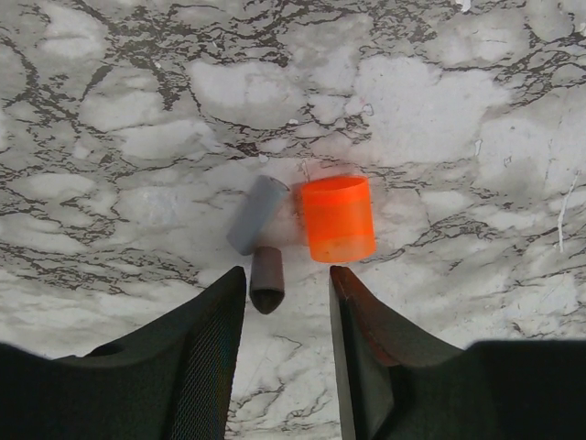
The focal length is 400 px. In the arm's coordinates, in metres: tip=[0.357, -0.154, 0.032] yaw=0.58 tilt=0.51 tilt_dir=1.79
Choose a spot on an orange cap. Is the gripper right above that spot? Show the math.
Orange cap: at (336, 196)
Where the gripper would land: (285, 268)
Offset right in the image ~ 0.019 m
Offset up in the image ~ 0.028 m
Image right, in the arm's axes = (cos(yaw), sin(yaw)) = (cos(0.58), sin(0.58)) = (0.836, 0.548)
Image up, in the arm's axes = (-sin(yaw), cos(yaw)) = (-0.548, 0.836)
Move = offset right * image right + offset up * image up = 0.019 * (0.836, 0.548) + 0.028 * (-0.548, 0.836) = (0.001, 0.034) m
Goal = tip + move = (0.357, -0.154) + (0.001, 0.034) = (0.358, -0.120) m
Length of the move = sqrt(0.001**2 + 0.034**2) = 0.034 m
Lined up (within 0.02 m)? 0.034 >= 0.02, so no
